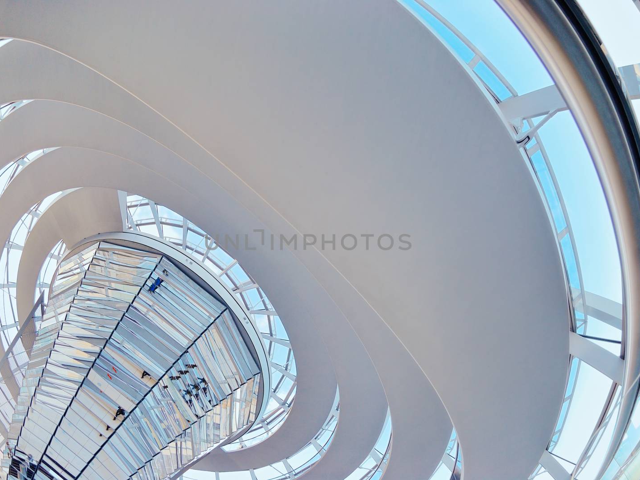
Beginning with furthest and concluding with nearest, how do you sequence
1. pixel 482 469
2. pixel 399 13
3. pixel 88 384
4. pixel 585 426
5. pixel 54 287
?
1. pixel 54 287
2. pixel 88 384
3. pixel 482 469
4. pixel 585 426
5. pixel 399 13

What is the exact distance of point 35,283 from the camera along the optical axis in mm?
21846

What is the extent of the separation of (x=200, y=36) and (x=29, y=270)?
18.5 metres

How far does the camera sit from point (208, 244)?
22.2 m

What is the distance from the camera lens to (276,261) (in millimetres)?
17572

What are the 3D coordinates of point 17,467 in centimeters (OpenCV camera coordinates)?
(-895, 672, 1407)

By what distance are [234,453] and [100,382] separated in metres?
11.5

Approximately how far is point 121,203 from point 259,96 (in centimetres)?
1324

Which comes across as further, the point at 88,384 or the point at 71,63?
the point at 88,384

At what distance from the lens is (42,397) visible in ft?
49.9

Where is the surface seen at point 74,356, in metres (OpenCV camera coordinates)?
(-8.29, 3.93, 16.12)

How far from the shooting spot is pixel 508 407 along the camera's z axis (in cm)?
1052

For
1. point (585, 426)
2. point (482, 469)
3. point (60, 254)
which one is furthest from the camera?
point (60, 254)

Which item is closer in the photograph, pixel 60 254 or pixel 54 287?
pixel 54 287

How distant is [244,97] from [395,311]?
4.85 m

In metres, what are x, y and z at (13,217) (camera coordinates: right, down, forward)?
(-12.63, -0.92, 19.61)

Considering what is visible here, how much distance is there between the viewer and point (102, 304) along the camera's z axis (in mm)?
17518

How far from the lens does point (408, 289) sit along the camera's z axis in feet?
30.5

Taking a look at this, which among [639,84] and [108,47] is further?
[108,47]

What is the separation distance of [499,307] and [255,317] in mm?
16246

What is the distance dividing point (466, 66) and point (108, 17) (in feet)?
18.8

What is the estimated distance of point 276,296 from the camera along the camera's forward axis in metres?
18.3

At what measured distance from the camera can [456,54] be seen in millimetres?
7964
